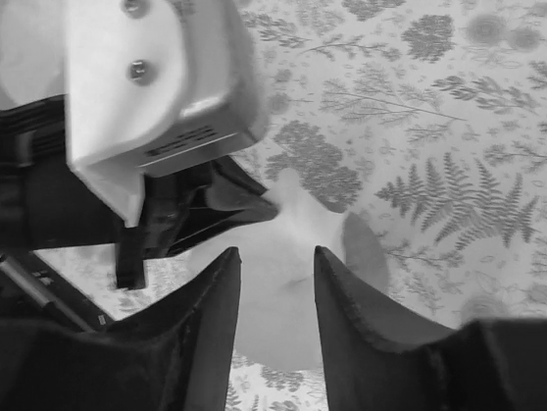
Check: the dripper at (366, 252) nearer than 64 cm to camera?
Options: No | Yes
Yes
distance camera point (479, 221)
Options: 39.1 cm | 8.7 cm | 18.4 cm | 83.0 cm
39.1 cm
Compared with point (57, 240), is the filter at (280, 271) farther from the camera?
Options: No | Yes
Yes
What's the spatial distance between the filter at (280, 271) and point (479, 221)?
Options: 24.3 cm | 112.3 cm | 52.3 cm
24.3 cm
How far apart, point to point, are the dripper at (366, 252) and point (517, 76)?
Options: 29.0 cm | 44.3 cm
29.0 cm
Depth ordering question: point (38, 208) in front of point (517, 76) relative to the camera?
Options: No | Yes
Yes
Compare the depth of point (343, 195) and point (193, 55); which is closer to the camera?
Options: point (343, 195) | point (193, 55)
point (193, 55)
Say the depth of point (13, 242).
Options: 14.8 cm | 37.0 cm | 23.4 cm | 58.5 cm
14.8 cm
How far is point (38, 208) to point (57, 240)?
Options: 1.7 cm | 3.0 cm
1.7 cm
